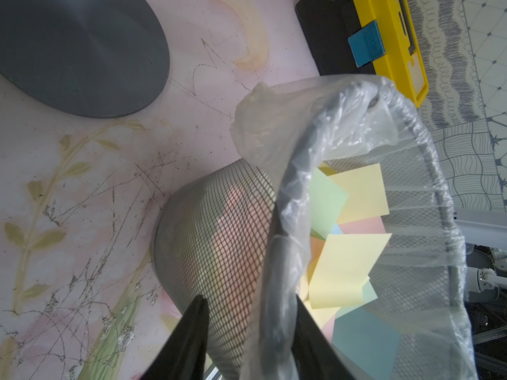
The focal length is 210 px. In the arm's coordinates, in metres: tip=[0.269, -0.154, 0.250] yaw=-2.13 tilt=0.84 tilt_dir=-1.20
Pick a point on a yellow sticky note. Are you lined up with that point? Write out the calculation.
Yellow sticky note: pixel (360, 181)
Going straight down, the gripper lands at: (187, 273)
Error right in the picture ≈ 0.152 m
Error up in the picture ≈ 0.073 m
Picture right, in the arm's axes = (cos(yaw), sin(yaw)) = (cos(-2.13), sin(-2.13)) = (-0.531, -0.848)
Picture up, in the arm's axes = (-sin(yaw), cos(yaw)) = (0.848, -0.531)
Move = error right * picture right + error up * picture up = 0.152 * (-0.531, -0.848) + 0.073 * (0.848, -0.531) = (-0.019, -0.168) m
New position = tip + move = (0.269, -0.154) + (-0.019, -0.168) = (0.250, -0.322) m
Distance to move = sqrt((-0.019)^2 + (-0.168)^2) = 0.169 m
Lined up (within 0.02 m)? 0.169 >= 0.02, so no
